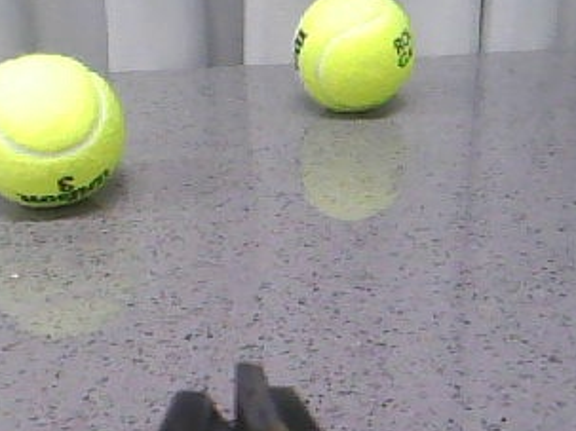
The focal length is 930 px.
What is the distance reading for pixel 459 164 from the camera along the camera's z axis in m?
0.45

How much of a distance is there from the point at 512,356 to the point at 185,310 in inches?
4.30

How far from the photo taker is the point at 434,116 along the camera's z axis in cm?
52.0

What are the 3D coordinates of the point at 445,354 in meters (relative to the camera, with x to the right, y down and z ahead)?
(0.049, 0.043, 0.292)

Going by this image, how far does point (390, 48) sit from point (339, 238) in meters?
0.16

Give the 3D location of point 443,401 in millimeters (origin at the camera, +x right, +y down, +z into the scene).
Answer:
(44, 53, 268)

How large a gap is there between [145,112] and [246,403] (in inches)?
17.76

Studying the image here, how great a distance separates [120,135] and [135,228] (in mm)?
46

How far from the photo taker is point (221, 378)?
11.05 inches

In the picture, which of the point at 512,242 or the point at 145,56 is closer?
the point at 512,242

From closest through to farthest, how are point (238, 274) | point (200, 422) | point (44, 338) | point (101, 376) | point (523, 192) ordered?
point (200, 422) < point (101, 376) < point (44, 338) < point (238, 274) < point (523, 192)

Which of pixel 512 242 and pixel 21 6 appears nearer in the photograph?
pixel 512 242

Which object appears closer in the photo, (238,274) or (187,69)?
(238,274)

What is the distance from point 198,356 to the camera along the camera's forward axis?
0.29m

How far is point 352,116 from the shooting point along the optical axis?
52.6 cm

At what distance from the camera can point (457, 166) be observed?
0.45 meters

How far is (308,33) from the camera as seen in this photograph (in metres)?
0.51

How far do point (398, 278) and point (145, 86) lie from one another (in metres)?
0.31

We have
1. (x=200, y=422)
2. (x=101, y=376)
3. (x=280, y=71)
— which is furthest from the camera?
(x=280, y=71)

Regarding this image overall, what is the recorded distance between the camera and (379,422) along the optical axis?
0.26 meters

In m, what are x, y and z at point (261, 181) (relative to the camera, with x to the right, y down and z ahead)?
(-0.013, -0.016, 0.437)

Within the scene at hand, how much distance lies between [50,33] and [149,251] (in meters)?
0.33

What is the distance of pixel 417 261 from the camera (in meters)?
0.35
